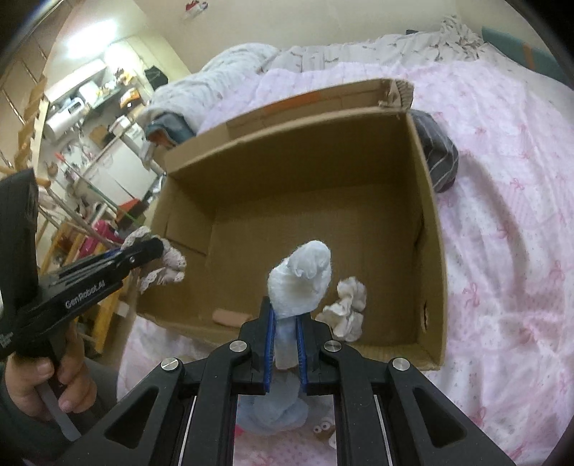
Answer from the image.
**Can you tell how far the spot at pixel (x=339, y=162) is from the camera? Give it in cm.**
Roughly 21.1 centimeters from the viewpoint.

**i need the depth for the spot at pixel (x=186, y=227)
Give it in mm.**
About 282 millimeters from the camera.

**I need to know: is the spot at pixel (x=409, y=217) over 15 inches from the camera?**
No.

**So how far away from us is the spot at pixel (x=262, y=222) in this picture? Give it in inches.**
I'd say 11.4 inches.

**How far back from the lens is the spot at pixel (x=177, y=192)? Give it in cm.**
I'd estimate 26.6 centimeters.

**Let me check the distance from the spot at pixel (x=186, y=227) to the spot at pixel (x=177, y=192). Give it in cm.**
Looks like 5.0 centimeters.

